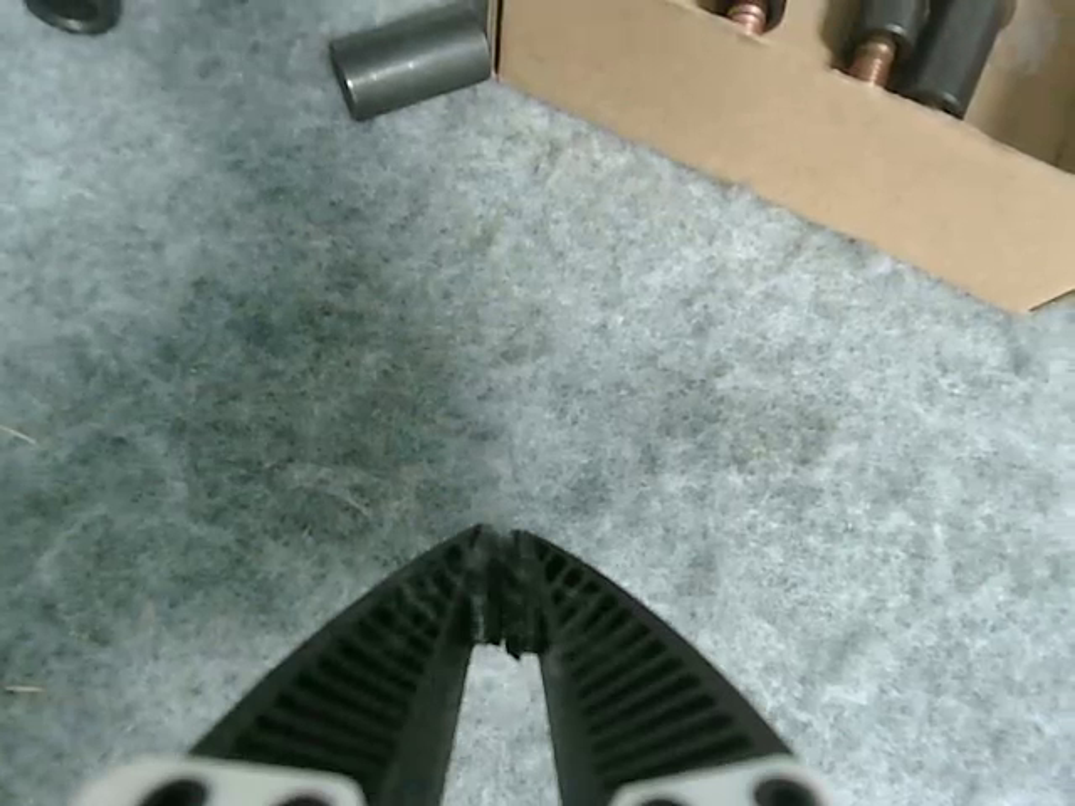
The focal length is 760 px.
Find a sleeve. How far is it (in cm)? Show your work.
Position in the image: (412, 56)
Opposite edges: (339, 83), (487, 35)
Span in the image = √((487 - 339)² + (83 - 35)²) = 156 px
Physical span ≈ 3.6 cm
Depth = focal length × physical span / span in the image = 760 × 3.6 / 156 = 17.5 cm
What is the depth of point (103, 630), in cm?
14.6
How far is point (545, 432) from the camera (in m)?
0.17
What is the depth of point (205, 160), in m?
0.17
